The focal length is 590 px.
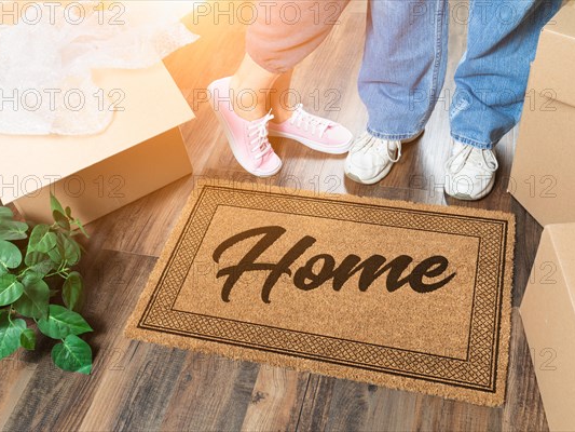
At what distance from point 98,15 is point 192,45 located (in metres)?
0.49

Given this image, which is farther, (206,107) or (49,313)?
(206,107)

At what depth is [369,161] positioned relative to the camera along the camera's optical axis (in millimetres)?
1302

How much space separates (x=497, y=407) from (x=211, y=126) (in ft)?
3.08

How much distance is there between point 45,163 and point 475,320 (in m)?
0.84

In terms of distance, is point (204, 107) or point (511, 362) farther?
point (204, 107)

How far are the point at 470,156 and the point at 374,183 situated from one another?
0.21 m

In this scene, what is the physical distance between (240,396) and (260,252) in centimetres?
31

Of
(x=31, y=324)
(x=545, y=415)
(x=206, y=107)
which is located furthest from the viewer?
(x=206, y=107)

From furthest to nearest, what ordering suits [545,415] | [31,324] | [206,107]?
[206,107]
[31,324]
[545,415]

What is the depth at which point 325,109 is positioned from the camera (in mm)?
1513

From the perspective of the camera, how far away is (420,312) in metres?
1.08

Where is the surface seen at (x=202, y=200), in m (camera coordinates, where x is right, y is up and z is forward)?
(-0.19, 0.04, 1.32)

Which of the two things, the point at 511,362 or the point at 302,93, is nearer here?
the point at 511,362

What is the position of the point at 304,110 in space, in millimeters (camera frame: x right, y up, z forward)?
(44, 267, 1490)

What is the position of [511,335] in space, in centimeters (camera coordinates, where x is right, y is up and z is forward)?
(40, -21, 103)

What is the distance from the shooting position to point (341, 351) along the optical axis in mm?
1039

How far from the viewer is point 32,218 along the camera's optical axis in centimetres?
122

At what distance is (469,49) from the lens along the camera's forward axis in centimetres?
115

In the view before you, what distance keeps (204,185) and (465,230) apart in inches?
23.1

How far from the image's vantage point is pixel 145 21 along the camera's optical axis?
1324 millimetres

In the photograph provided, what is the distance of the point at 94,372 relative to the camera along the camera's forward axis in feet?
3.46

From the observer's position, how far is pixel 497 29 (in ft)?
3.53
